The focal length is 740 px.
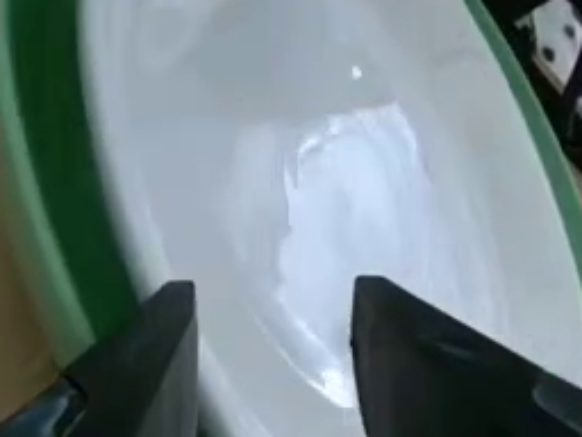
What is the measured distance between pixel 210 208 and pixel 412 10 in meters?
0.13

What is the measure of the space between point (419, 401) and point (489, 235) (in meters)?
0.18

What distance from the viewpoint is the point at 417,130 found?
0.818ft

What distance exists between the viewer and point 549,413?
0.226 feet

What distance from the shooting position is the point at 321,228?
198mm

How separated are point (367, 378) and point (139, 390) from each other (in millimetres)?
39

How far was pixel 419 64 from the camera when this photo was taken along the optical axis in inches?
10.11

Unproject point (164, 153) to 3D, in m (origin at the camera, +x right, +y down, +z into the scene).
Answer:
(-0.028, -0.014, 0.162)

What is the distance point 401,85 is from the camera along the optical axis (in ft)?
0.82

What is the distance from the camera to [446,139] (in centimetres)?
25.8

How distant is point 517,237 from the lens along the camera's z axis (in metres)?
0.26

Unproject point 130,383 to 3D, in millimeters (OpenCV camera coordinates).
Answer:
(-16, 16, 71)

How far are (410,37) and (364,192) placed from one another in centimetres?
6.8

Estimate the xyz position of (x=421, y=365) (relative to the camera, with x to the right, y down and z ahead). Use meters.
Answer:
(0.014, 0.015, 0.081)

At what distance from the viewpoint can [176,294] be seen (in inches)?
3.82

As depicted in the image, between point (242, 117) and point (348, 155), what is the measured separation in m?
0.04

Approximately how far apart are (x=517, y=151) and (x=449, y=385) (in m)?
0.21

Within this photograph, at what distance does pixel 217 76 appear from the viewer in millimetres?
184
